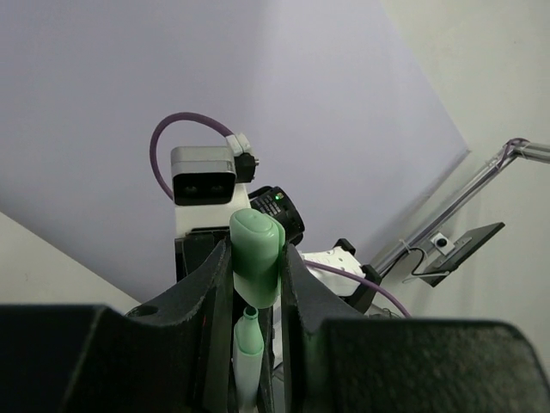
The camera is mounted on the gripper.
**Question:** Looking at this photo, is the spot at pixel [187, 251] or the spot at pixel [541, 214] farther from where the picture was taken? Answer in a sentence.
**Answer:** In terms of distance to the camera, between the spot at pixel [187, 251] and the spot at pixel [541, 214] the larger belongs to the spot at pixel [541, 214].

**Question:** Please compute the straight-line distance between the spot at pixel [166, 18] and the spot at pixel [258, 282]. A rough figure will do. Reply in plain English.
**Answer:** Straight-line distance, the spot at pixel [166, 18] to the spot at pixel [258, 282]: 27 in.

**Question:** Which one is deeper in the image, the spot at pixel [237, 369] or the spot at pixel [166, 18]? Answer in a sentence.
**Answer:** Of the pair the spot at pixel [166, 18] and the spot at pixel [237, 369], the one farther out is the spot at pixel [166, 18].

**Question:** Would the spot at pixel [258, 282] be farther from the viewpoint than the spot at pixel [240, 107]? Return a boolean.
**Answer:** False

